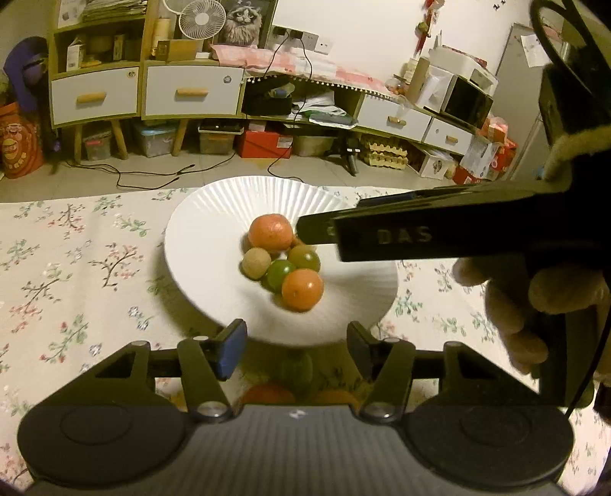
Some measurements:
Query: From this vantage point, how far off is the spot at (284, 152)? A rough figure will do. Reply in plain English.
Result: The depth is 120 centimetres.
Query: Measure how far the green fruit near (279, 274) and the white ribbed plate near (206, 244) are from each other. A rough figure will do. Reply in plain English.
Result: 7 centimetres or so.
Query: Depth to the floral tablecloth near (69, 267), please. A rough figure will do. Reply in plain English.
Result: 21 centimetres from the camera.
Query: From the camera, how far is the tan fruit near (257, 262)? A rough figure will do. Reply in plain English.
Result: Depth: 24 centimetres.
